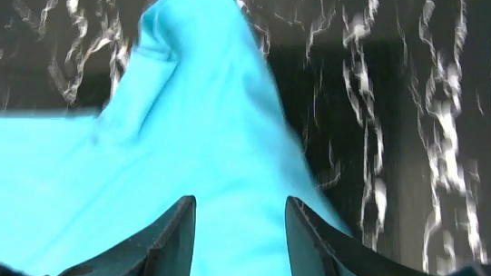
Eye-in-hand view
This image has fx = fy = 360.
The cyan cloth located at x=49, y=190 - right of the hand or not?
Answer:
no
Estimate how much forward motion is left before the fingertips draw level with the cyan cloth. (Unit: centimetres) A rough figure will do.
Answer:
Close to 12 cm.
